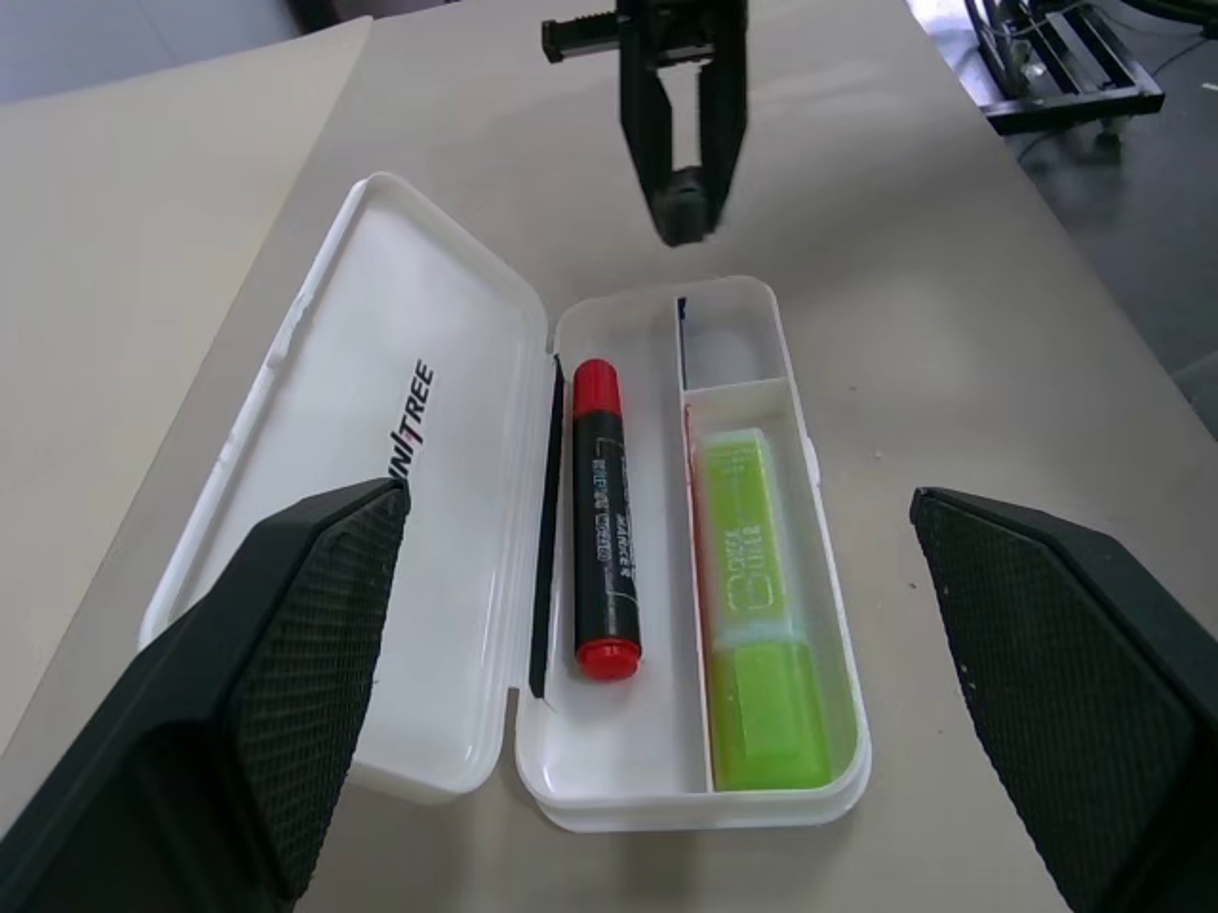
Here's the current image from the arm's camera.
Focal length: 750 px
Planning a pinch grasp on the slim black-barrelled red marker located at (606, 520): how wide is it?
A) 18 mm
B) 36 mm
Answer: A)
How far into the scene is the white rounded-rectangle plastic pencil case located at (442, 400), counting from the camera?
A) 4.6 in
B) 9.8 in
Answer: B)
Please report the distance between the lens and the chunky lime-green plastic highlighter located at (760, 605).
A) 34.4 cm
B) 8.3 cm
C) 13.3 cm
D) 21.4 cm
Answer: D)
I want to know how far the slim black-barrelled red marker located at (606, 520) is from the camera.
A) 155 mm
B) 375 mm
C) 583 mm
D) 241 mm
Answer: D)
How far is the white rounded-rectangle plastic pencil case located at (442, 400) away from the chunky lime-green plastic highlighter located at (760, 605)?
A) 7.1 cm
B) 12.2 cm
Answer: B)
